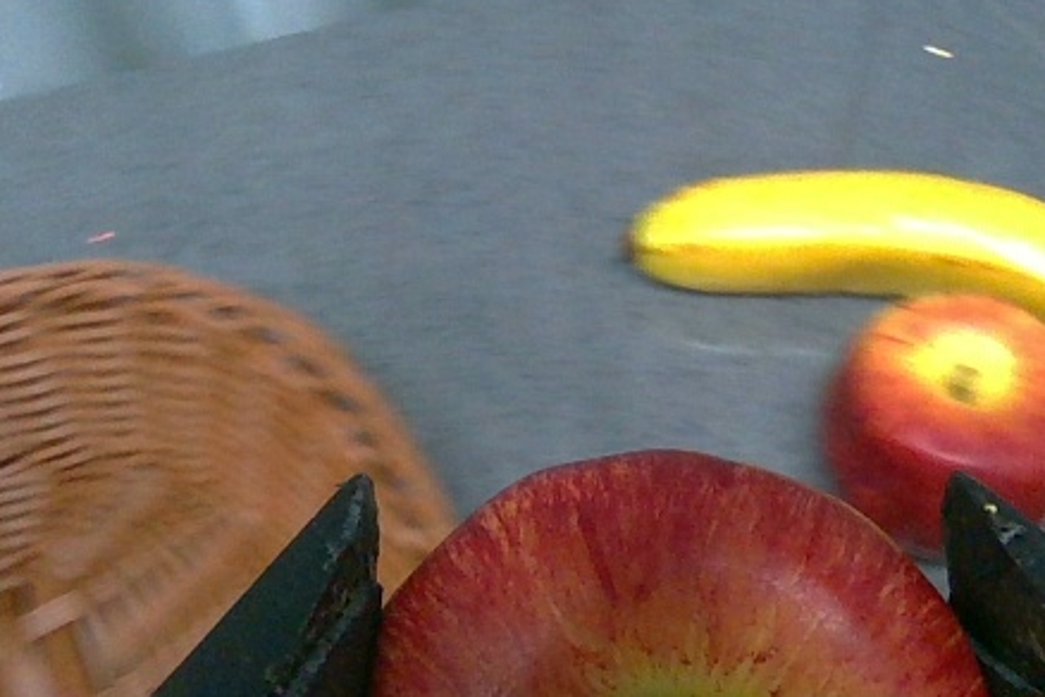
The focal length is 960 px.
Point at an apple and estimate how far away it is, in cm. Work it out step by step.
Pixel: (664, 648)
Opposite edges: (378, 651), (972, 651)
Size in pixels = 972 - 378 = 594 px
True size ≈ 5.3 cm
Depth = focal length · true size / size in pixels = 960 · 5.3 / 594 = 8.6 cm
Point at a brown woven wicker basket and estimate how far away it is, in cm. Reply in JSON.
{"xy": [96, 445], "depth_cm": 28.6}
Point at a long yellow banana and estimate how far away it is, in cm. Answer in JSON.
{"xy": [781, 232], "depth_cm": 31.7}
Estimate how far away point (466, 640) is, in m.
0.083
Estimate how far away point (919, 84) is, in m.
0.412
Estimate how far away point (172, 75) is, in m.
0.439
